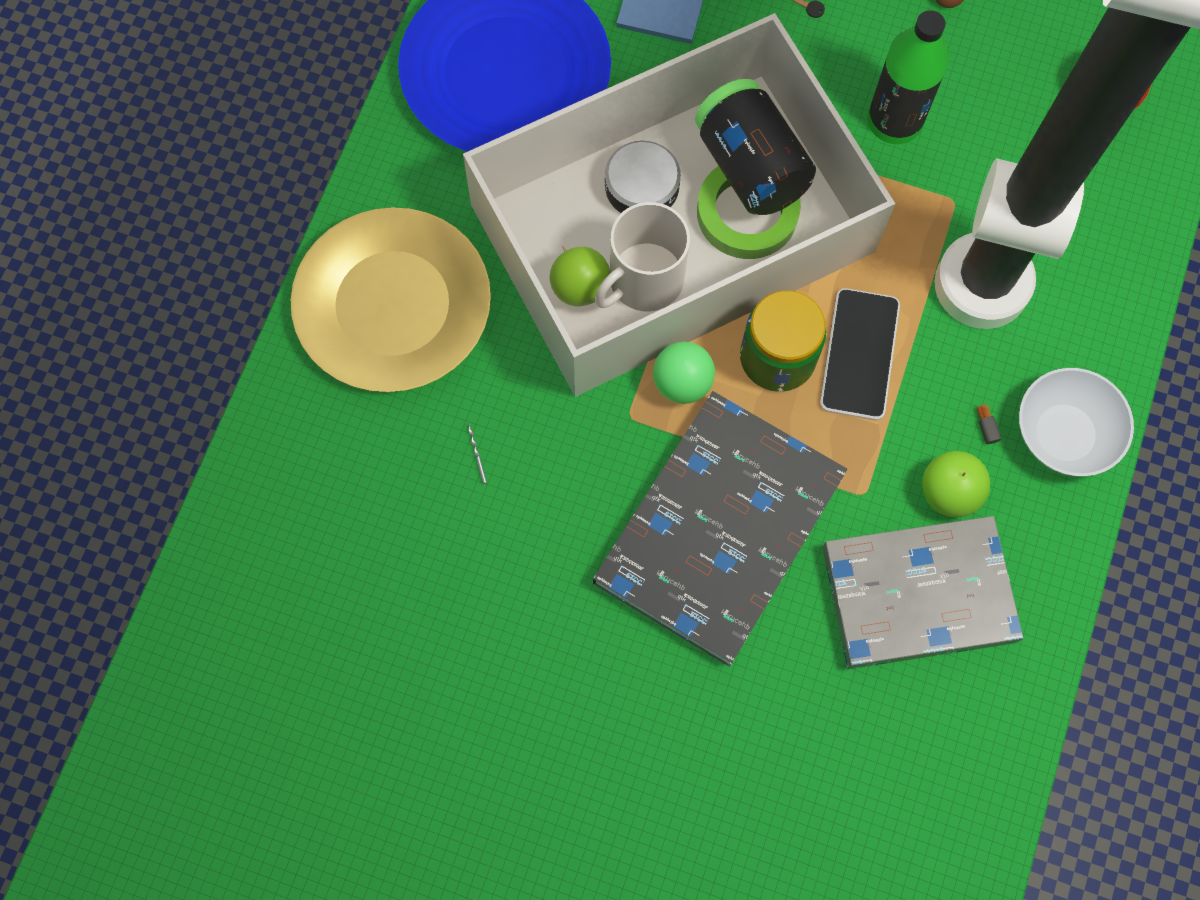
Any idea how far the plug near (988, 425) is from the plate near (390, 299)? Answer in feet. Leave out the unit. 2
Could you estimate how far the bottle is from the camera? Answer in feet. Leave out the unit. 5
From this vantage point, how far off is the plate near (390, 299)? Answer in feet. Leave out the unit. 6
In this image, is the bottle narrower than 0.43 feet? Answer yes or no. yes
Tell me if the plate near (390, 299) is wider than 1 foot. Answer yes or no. no
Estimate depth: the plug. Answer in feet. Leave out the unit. 6
